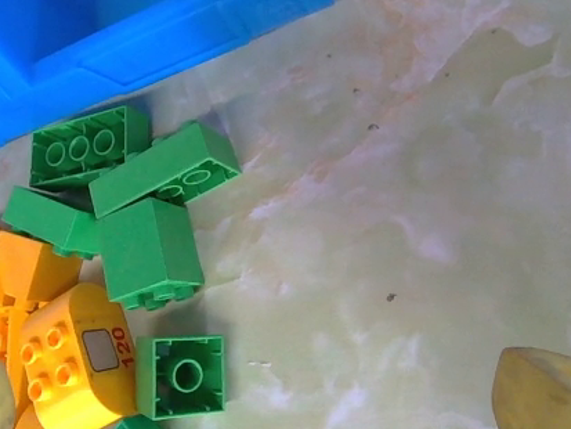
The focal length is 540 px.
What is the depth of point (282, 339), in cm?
22.9
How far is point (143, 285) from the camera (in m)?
0.229
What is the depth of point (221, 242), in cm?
25.2
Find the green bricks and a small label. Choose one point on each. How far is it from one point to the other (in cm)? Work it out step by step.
Green bricks: pixel (148, 244), depth ≈ 23.2 cm
Small label: pixel (100, 350), depth ≈ 23.7 cm
Difference in the image plane ≈ 5.3 cm
Depth difference = 23.7 - 23.2 = 0.5 cm
Straight-line distance = √(difference in the image plane² + depth difference²) = √(5.3² + 0.5²) = 5.3 cm
